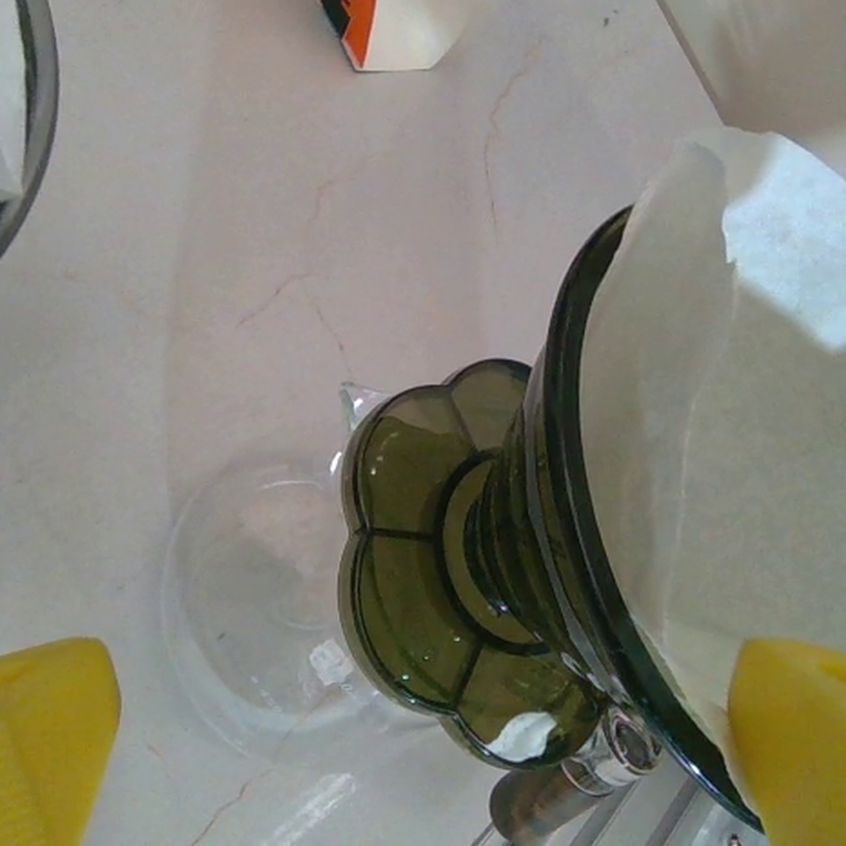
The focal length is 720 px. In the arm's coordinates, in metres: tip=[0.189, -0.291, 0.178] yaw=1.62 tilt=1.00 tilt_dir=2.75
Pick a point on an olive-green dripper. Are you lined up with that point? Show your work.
Olive-green dripper: pixel (438, 574)
Where the gripper would land if it went straight down: (130, 705)
Error right in the picture ≈ 0.037 m
Error up in the picture ≈ 0.024 m
Picture right, in the arm's axes = (cos(yaw), sin(yaw)) = (cos(1.62), sin(1.62)) = (-0.049, 0.999)
Picture up, in the arm's axes = (-sin(yaw), cos(yaw)) = (-0.999, -0.049)
Move = error right × picture right + error up × picture up = 0.037 × (-0.049, 0.999) + 0.024 × (-0.999, -0.049) = (-0.026, 0.036) m
Target = tip + move = (0.189, -0.291) + (-0.026, 0.036) = (0.163, -0.255) m
Distance to move = √((-0.026)² + 0.036²) = 0.044 m
Lined up (within 0.02 m)? 0.044 ≥ 0.02, so no
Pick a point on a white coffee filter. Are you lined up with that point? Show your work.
White coffee filter: pixel (796, 467)
Where the gripper would land if it went straight down: (130, 705)
Error right in the picture ≈ 0.079 m
Error up in the picture ≈ 0.039 m
Picture right, in the arm's axes = (cos(yaw), sin(yaw)) = (cos(1.62), sin(1.62)) = (-0.049, 0.999)
Picture up, in the arm's axes = (-sin(yaw), cos(yaw)) = (-0.999, -0.049)
Move = error right × picture right + error up × picture up = 0.079 × (-0.049, 0.999) + 0.039 × (-0.999, -0.049) = (-0.043, 0.077) m
Target = tip + move = (0.189, -0.291) + (-0.043, 0.077) = (0.146, -0.214) m
Distance to move = √((-0.043)² + 0.077²) = 0.088 m
Lined up (within 0.02 m)? 0.088 ≥ 0.02, so no
